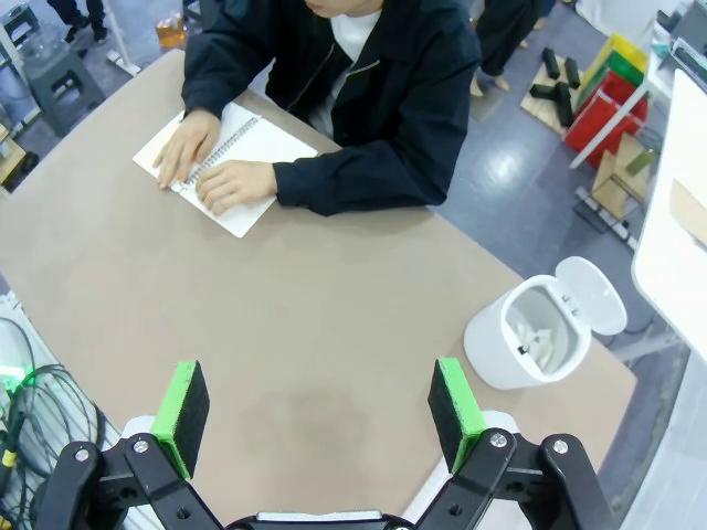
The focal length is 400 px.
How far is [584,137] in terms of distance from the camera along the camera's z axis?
72.62 inches

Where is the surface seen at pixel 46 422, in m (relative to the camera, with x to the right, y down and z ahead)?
(-0.610, 0.294, 0.594)

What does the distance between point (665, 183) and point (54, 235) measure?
1.371m

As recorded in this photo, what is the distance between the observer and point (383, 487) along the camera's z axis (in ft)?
1.688

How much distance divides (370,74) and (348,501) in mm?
675

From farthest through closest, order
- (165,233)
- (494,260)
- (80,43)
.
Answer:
(80,43) → (494,260) → (165,233)

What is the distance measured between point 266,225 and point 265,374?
23.3cm

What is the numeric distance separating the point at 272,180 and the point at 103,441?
0.571 metres

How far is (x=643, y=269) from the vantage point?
688 mm

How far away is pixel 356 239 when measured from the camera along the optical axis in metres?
0.636

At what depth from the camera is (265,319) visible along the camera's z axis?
57.9 centimetres

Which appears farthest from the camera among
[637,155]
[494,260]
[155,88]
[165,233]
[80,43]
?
[80,43]

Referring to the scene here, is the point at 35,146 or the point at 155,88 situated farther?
the point at 35,146

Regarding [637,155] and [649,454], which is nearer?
[649,454]

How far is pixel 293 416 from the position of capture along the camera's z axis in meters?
0.536

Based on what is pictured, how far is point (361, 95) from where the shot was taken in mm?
671

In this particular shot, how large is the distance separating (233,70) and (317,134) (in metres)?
0.209

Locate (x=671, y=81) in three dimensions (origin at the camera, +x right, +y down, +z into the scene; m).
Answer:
(1.419, -0.867, 1.233)

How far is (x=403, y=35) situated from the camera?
0.553m

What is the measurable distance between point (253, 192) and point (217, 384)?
0.954ft

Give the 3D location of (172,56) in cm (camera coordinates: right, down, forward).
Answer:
(-40.2, -48.5, 74.0)

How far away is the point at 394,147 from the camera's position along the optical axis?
0.635m

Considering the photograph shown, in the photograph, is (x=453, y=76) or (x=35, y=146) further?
(x=35, y=146)
